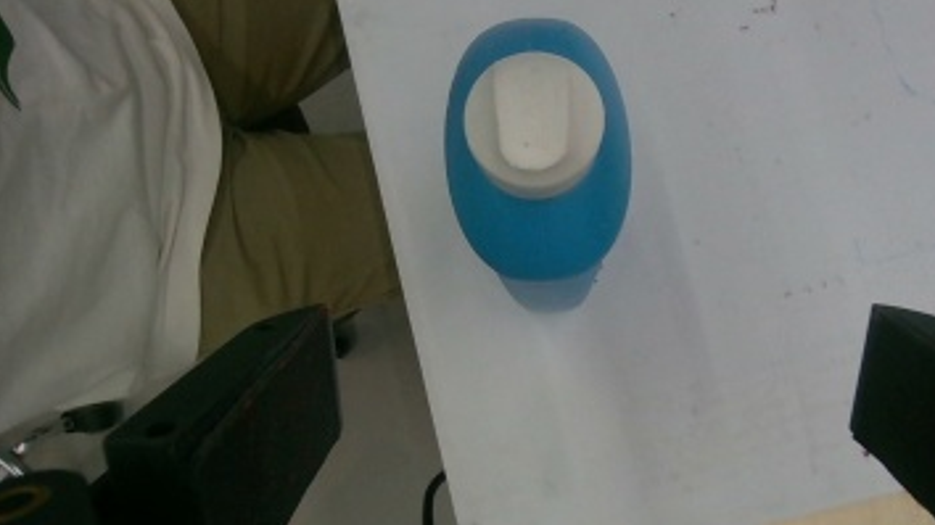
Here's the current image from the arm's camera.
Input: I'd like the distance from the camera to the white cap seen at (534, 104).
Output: 4.9 inches
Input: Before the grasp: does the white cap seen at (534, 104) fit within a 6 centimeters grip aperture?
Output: Yes
